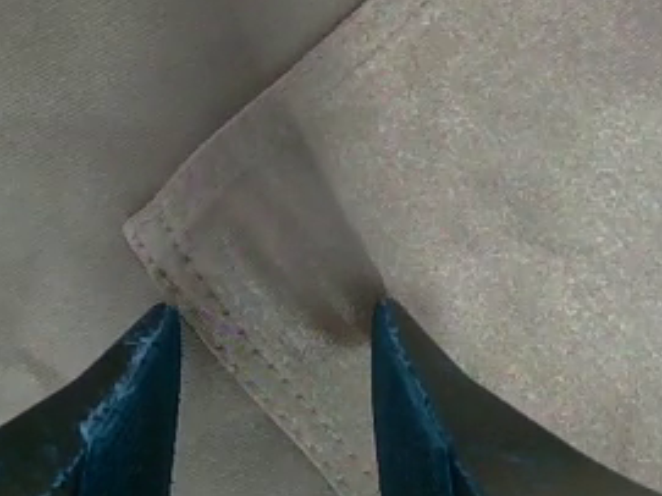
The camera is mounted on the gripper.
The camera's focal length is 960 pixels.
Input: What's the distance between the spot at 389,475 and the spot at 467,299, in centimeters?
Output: Looks like 4.2 centimeters.
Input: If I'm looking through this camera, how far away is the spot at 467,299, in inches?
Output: 6.0 inches, roughly.
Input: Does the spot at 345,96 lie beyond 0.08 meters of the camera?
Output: Yes
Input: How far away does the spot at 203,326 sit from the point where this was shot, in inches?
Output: Its depth is about 6.0 inches.
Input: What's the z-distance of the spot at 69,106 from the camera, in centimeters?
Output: The camera is 14.3 centimeters from the spot at 69,106.
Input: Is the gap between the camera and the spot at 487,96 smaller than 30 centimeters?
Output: Yes
